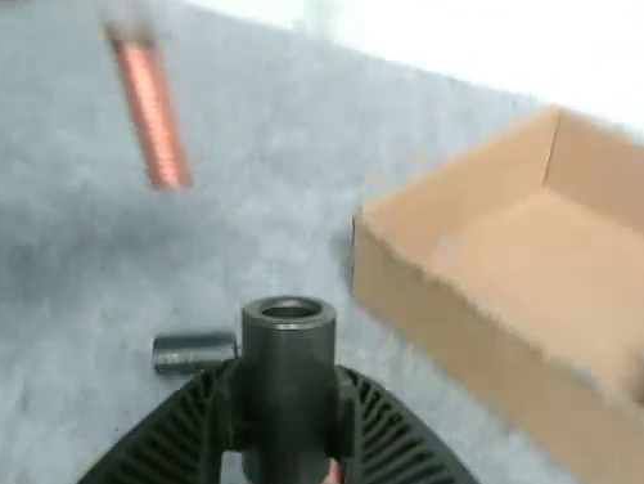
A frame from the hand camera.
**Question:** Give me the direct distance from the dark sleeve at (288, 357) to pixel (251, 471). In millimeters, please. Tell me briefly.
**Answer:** Straight-line distance, the dark sleeve at (288, 357) to pixel (251, 471): 29 mm.

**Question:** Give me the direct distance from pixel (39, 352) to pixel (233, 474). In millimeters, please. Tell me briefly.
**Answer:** Straight-line distance, pixel (39, 352) to pixel (233, 474): 109 mm.

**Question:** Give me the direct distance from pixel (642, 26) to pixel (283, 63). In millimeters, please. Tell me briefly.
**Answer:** Straight-line distance, pixel (642, 26) to pixel (283, 63): 276 mm.

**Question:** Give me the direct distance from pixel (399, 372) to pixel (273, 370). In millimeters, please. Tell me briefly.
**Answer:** Straight-line distance, pixel (399, 372) to pixel (273, 370): 151 mm.

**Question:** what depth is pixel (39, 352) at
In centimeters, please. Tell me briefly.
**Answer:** The depth of pixel (39, 352) is 25.6 cm.

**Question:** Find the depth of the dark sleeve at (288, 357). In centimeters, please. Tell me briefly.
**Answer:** In camera coordinates, the dark sleeve at (288, 357) has a depth of 10.8 cm.

